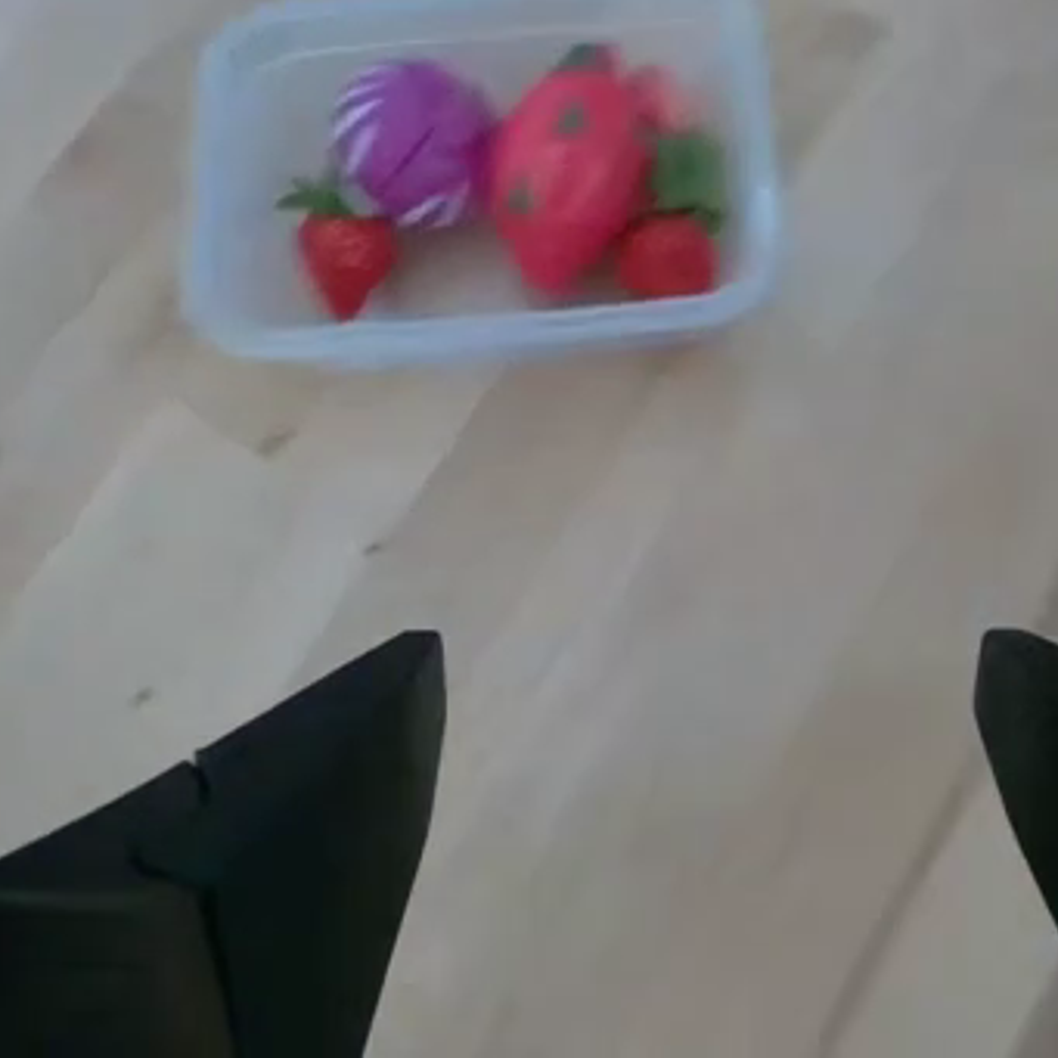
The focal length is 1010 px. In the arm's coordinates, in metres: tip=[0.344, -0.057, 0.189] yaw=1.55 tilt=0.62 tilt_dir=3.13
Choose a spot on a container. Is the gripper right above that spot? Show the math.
Container: at (429, 20)
Spot straight below the gripper: (673, 753)
Offset right in the image ≈ -0.077 m
Offset up in the image ≈ 0.236 m
Image right, in the arm's axes = (cos(yaw), sin(yaw)) = (cos(1.55), sin(1.55)) = (0.021, 1.000)
Image up, in the arm's axes = (-sin(yaw), cos(yaw)) = (-1.000, 0.021)
Move = offset right × image right + offset up × image up = -0.077 × (0.021, 1.000) + 0.236 × (-1.000, 0.021) = (-0.238, -0.072) m
New position = tip + move = (0.344, -0.057) + (-0.238, -0.072) = (0.106, -0.129) m
Distance to move = √((-0.238)² + (-0.072)²) = 0.249 m
Lined up (within 0.02 m)? 0.249 ≥ 0.02, so no
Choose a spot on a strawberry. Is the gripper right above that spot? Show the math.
Strawberry: at (349, 240)
Spot straight below the gripper: (673, 753)
Offset right in the image ≈ -0.100 m
Offset up in the image ≈ 0.159 m
Image right, in the arm's axes = (cos(yaw), sin(yaw)) = (cos(1.55), sin(1.55)) = (0.021, 1.000)
Image up, in the arm's axes = (-sin(yaw), cos(yaw)) = (-1.000, 0.021)
Move = offset right × image right + offset up × image up = -0.100 × (0.021, 1.000) + 0.159 × (-1.000, 0.021) = (-0.161, -0.097) m
New position = tip + move = (0.344, -0.057) + (-0.161, -0.097) = (0.183, -0.154) m
Distance to move = √((-0.161)² + (-0.097)²) = 0.188 m
Lined up (within 0.02 m)? 0.188 ≥ 0.02, so no
